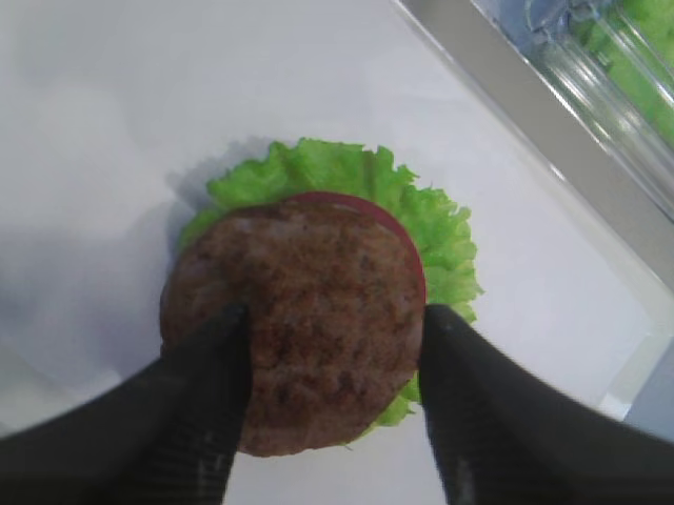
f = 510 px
Question: Camera-to-point [73, 357] range? Give it in cm.
Answer: 18.6 cm.

Question: Camera distance of point [360, 242]? Give it in cm.
Answer: 15.8 cm.

Question: How far off is point [269, 483] from point [571, 407]? Give it in cm.
Answer: 16.5 cm.

Question: What distance is point [571, 407] from the camera at? Give it in cm.
Answer: 7.4 cm.

Question: Point [269, 483] vs point [22, 120], which is nearer the lens?
Answer: Point [22, 120].

Question: When you look at this picture and think about how far things are from the camera, which would you say is nearer, point [453, 289] or point [656, 271]?
Answer: Point [453, 289].

Question: How far off is point [453, 289] from point [73, 357]? Give it in cm.
Answer: 14.5 cm.

